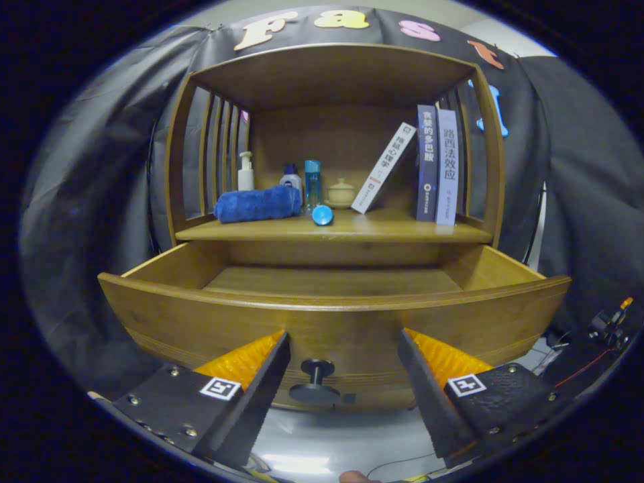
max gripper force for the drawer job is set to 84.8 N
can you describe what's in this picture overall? a wooden cabinet with an open shelf holds a few books, some bottles, a small lidded jar and a rolled blue towel, and the drawer below is pulled out and looks empty. a two-fingered gripper with orange pads reaches in from the bottom. dark sheeting hangs behind it, with colourful letters along the top.
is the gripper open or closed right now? it's open
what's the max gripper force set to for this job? the max gripper force is set to 84.8 N.
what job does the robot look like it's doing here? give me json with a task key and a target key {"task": "opening or closing a drawer", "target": "wooden drawer"}
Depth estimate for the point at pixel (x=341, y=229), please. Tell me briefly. 12.5 inches or so.
